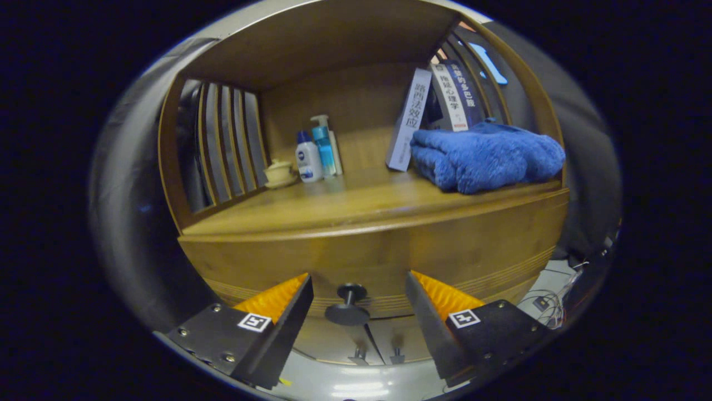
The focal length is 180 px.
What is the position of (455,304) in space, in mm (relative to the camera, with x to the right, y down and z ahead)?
(56, 65, 82)

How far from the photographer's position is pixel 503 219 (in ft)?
0.392

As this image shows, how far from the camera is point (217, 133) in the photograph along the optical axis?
10.14 inches

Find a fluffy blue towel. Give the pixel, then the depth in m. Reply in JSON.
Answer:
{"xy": [486, 157], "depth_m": 0.118}

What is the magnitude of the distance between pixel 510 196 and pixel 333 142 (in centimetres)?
38.6

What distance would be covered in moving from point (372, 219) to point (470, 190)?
0.285 ft

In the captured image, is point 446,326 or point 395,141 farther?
point 395,141

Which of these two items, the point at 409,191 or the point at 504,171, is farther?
the point at 409,191

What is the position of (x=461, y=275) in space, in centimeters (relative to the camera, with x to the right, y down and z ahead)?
(9.5, 7.3, 14.1)

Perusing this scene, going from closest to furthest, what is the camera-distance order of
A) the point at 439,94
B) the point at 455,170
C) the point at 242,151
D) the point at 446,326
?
1. the point at 446,326
2. the point at 455,170
3. the point at 439,94
4. the point at 242,151

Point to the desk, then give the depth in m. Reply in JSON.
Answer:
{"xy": [345, 209], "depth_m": 0.163}

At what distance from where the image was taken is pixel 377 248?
5.36 inches

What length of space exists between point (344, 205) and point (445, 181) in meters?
0.097

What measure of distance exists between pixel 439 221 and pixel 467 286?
98 mm

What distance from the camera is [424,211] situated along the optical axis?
134 millimetres

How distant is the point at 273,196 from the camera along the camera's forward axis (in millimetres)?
314

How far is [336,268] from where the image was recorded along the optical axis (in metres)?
0.146

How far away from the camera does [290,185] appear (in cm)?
42.4

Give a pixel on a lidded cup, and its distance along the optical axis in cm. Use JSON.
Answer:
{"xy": [279, 172], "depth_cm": 38.9}

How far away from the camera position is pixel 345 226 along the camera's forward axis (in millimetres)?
139
